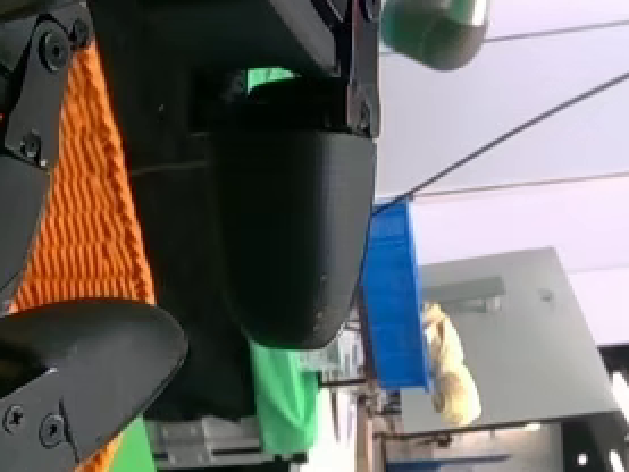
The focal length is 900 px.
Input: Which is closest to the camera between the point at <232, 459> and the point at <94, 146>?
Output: point at <94, 146>
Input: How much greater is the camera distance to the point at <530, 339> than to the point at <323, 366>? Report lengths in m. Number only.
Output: 0.38
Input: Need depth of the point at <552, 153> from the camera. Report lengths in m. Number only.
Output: 2.18
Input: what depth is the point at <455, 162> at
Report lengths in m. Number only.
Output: 2.28
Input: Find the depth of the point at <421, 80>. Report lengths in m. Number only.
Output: 2.26
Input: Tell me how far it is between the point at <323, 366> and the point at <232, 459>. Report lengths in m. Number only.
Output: 0.18
